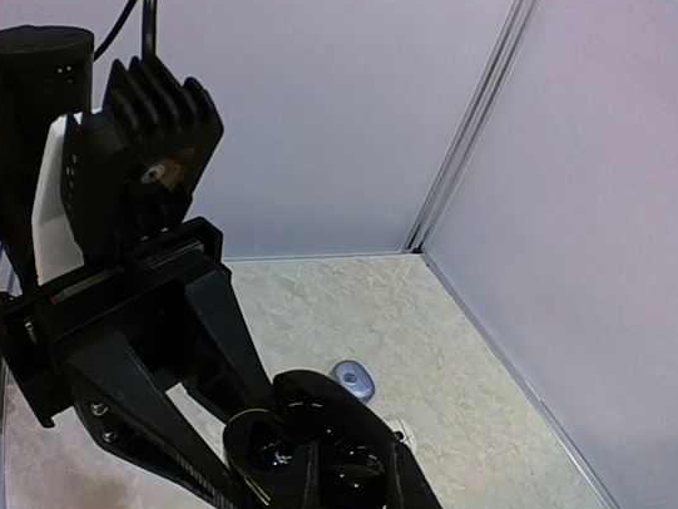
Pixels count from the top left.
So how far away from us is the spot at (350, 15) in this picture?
Around 52.8 centimeters.

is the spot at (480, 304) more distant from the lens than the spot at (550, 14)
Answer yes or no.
Yes.

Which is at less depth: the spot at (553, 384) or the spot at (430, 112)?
The spot at (553, 384).

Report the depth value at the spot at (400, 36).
It's 58.0 centimeters away.

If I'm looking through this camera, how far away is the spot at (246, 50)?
Somewhere near 50.4 centimeters.

